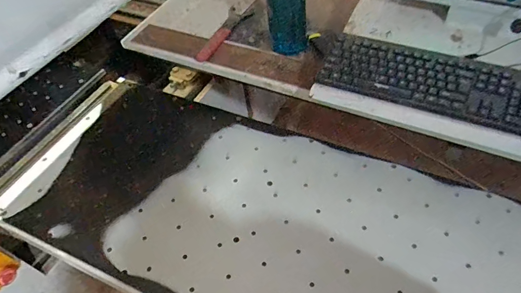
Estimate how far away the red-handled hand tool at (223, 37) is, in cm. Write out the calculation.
Edges: (248, 10), (198, 61)
Actual size parallel to the image plane ≈ 18.2 cm
Size in the image = √((248 - 198)² + (61 - 10)²) = 71 px
Focal length ≈ 370 px
Depth = focal length · actual size / size in the image = 370 · 18.2 / 71 = 94.8 cm
